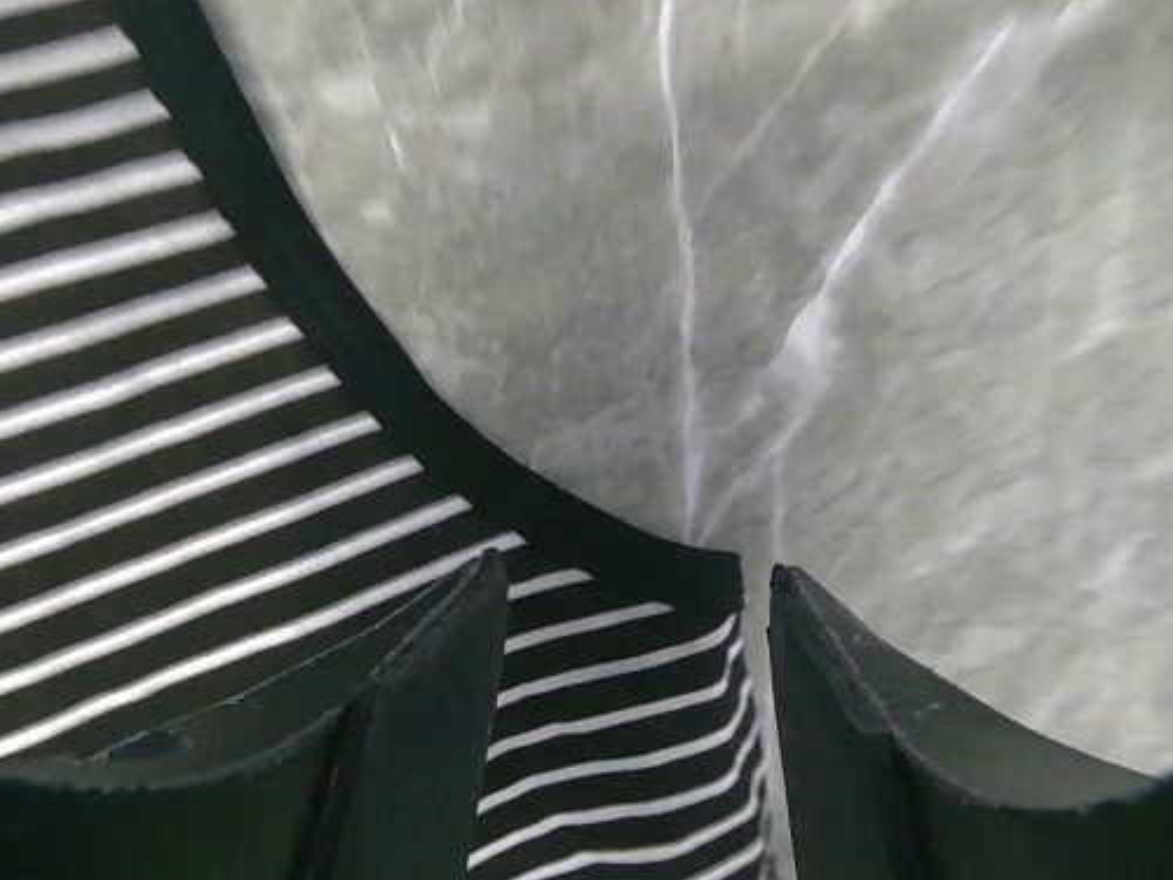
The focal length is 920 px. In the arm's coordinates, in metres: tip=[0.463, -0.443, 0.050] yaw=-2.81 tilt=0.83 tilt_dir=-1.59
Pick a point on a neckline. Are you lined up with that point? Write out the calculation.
Neckline: pixel (163, 15)
Spot straight below the gripper: (587, 547)
Gap right in the image ≈ -0.068 m
Gap up in the image ≈ 0.087 m
Image right, in the arm's axes = (cos(yaw), sin(yaw)) = (cos(-2.81), sin(-2.81)) = (-0.946, -0.326)
Image up, in the arm's axes = (-sin(yaw), cos(yaw)) = (0.326, -0.946)
Move = gap right * image right + gap up * image up = -0.068 * (-0.946, -0.326) + 0.087 * (0.326, -0.946) = (0.093, -0.060) m
Target = tip + move = (0.463, -0.443) + (0.093, -0.060) = (0.556, -0.503) m
Length of the move = sqrt(0.093^2 + (-0.060)^2) = 0.111 m
Lined up (within 0.02 m)? 0.111 >= 0.02, so no
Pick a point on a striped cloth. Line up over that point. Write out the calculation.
Striped cloth: pixel (184, 491)
Spot straight below the gripper: (587, 547)
Gap right in the image ≈ -0.069 m
Gap up in the image ≈ 0.013 m
Image right, in the arm's axes = (cos(yaw), sin(yaw)) = (cos(-2.81), sin(-2.81)) = (-0.946, -0.326)
Image up, in the arm's axes = (-sin(yaw), cos(yaw)) = (0.326, -0.946)
Move = gap right * image right + gap up * image up = -0.069 * (-0.946, -0.326) + 0.013 * (0.326, -0.946) = (0.070, 0.010) m
Target = tip + move = (0.463, -0.443) + (0.070, 0.010) = (0.533, -0.433) m
Length of the move = sqrt(0.070^2 + 0.010^2) = 0.071 m
Lined up to begin with (within 0.02 m)? 0.071 >= 0.02, so no
